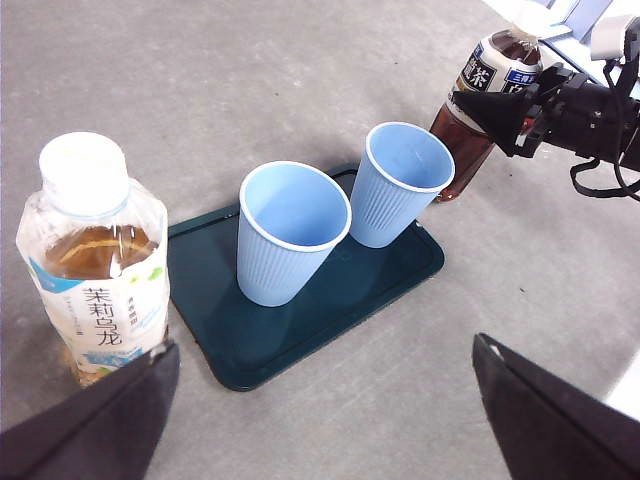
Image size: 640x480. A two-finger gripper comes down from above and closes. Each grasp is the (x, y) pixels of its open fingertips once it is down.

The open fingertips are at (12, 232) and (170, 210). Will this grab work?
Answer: Yes

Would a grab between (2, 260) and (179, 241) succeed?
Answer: No

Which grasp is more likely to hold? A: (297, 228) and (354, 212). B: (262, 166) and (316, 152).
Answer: A

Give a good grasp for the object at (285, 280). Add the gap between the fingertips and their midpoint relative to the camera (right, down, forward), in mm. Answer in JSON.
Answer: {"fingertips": [[228, 223], [344, 246]], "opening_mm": 90, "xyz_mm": [-30, -4, 344]}

